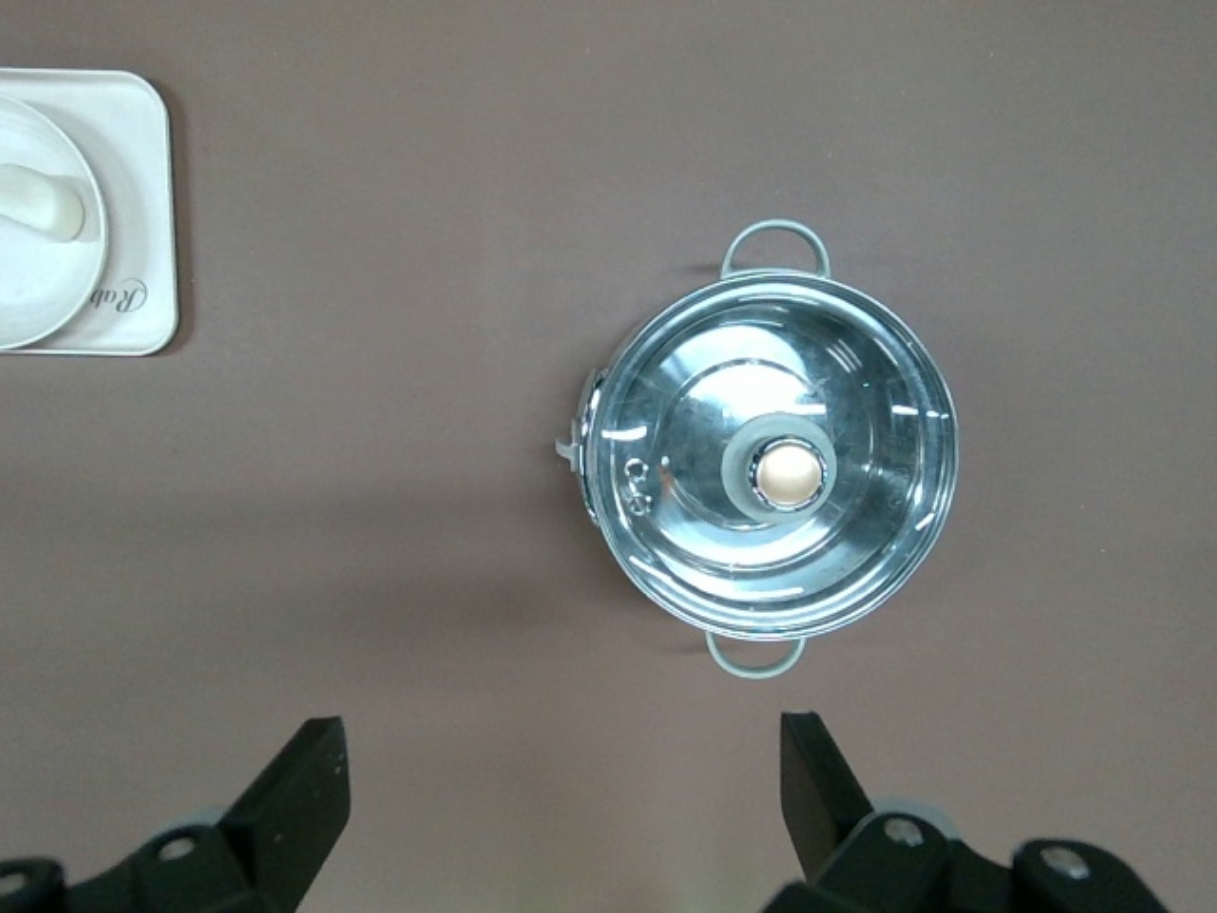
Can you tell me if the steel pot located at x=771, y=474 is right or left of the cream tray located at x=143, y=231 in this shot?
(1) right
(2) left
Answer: 1
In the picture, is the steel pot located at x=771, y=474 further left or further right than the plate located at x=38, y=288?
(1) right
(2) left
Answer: 1
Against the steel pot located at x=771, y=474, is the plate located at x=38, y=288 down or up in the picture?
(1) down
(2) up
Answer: 2
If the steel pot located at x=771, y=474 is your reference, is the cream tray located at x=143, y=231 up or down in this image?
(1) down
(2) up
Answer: 2
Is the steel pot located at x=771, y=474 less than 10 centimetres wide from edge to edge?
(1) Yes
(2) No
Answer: 2
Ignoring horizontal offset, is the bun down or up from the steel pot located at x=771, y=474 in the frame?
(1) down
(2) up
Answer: 2
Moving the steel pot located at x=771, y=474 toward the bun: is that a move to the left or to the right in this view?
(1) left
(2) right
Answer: 1
